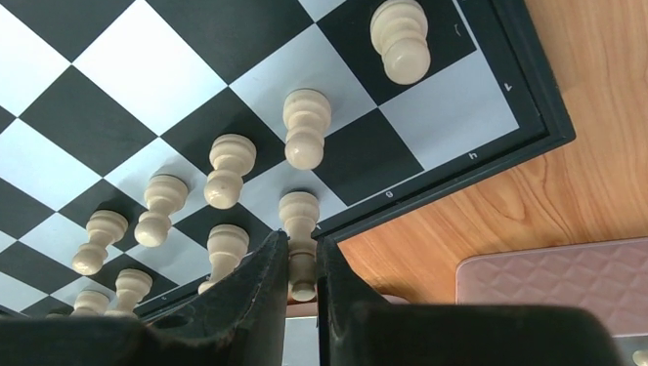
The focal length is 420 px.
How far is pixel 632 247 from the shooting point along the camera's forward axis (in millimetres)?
213

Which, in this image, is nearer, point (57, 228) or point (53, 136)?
point (53, 136)

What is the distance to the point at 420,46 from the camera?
10.2 cm

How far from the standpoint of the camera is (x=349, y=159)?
158 mm

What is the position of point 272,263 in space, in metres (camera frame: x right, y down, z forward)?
(-0.014, 0.021, 0.112)

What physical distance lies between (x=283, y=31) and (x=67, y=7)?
0.06 m

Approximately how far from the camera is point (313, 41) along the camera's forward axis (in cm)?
12.7

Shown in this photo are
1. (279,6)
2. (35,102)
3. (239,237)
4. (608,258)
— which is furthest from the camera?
(608,258)

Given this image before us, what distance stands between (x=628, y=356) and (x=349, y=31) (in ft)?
1.01

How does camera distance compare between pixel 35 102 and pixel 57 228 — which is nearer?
pixel 35 102

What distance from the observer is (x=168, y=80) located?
137 millimetres

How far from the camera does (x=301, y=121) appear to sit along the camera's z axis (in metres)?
0.13

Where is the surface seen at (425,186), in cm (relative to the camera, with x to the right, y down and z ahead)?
(4.0, 0.2, 16.8)

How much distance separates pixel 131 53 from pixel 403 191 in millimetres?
109

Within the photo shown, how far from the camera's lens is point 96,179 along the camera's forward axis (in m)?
0.17

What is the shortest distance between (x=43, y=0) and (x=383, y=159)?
0.389 feet

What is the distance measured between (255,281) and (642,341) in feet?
1.02

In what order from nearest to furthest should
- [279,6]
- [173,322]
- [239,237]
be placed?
[173,322] < [279,6] < [239,237]

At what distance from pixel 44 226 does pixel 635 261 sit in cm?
28.5

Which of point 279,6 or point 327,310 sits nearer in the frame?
point 327,310

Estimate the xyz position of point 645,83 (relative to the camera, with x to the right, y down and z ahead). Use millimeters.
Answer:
(120, -37, 157)

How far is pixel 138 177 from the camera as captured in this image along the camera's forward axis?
0.547 feet

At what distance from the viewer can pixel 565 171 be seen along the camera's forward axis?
187 millimetres
